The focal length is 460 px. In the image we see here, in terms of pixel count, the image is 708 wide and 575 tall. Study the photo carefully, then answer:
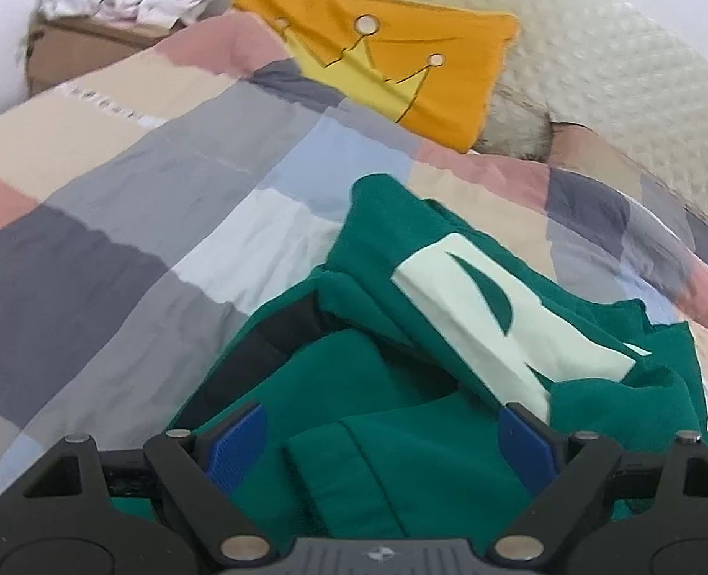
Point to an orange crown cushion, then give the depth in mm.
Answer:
[384,62], 841 mm

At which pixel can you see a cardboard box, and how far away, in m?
(73, 49), 0.801 m

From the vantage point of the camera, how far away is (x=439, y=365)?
31.7 cm

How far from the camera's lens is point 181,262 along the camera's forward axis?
364 mm

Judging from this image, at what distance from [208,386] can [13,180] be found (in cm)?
30.7

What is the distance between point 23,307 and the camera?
265 mm

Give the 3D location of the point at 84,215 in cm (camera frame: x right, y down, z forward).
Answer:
(-23.9, -6.4, 35.8)

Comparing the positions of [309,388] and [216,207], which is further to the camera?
[216,207]

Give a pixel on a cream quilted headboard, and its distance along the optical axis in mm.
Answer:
(632, 87), 881 mm

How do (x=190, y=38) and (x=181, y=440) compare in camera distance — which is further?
(x=190, y=38)

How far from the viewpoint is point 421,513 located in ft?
0.75

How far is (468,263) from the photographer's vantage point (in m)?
0.35

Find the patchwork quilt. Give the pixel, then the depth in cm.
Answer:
(73, 211), 35.7 cm

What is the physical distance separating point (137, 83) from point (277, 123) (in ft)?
0.74

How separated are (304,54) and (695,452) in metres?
0.91

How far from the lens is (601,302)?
60.5cm

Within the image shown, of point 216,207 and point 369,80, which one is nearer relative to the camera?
point 216,207

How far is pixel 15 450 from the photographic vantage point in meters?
0.20

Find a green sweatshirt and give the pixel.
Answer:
[403, 347]

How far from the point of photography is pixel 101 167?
41.7 centimetres

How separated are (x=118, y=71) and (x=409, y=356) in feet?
2.03

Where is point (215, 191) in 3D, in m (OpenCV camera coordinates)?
(-0.144, -0.099, 0.459)
